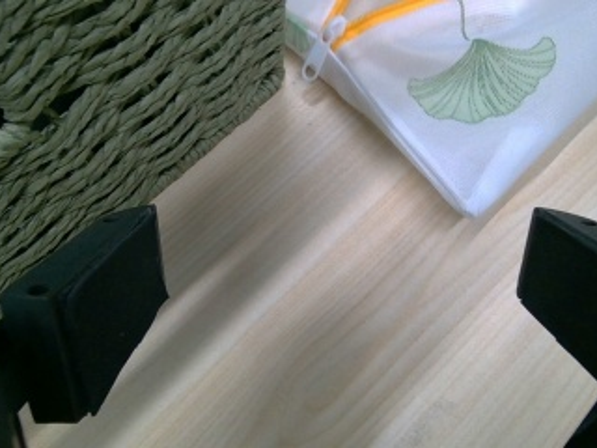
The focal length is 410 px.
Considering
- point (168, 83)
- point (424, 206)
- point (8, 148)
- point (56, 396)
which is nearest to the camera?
point (56, 396)

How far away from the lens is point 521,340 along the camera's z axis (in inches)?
5.85

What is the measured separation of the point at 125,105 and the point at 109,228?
0.170 feet

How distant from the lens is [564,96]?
0.179m

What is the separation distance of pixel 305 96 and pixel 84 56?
100mm

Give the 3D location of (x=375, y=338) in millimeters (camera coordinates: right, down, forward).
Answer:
(29, 43, 150)

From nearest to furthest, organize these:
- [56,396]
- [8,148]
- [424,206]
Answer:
[56,396] < [8,148] < [424,206]

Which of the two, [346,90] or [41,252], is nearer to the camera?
[41,252]

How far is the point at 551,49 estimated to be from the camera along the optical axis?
18.6 cm

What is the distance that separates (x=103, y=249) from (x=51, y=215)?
0.065m

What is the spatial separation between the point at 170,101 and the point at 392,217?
94 millimetres

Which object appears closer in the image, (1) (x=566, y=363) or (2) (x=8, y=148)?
(2) (x=8, y=148)

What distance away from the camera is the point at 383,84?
0.178 m

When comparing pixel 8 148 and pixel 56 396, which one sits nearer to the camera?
pixel 56 396

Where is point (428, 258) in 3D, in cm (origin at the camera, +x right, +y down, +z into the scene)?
(5.2, 1.4, 15.9)

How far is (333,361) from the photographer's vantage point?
14.8 centimetres

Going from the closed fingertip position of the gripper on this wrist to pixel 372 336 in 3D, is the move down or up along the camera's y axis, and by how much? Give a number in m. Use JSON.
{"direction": "down", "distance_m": 0.036}

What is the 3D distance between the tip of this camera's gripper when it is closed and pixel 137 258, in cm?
5.5

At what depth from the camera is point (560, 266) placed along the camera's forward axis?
0.264 ft

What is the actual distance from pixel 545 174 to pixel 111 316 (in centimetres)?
17.3

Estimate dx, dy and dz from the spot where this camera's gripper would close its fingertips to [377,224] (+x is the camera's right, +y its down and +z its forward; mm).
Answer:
(18, -6, 51)

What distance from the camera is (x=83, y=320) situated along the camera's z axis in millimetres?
66

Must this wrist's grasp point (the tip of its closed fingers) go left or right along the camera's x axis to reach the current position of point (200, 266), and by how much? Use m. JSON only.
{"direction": "left", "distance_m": 0.052}

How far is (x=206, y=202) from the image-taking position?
16.6 centimetres

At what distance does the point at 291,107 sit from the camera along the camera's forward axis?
0.179 metres

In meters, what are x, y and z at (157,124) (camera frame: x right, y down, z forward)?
(-0.046, -0.033, 0.133)

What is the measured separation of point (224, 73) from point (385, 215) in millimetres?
82
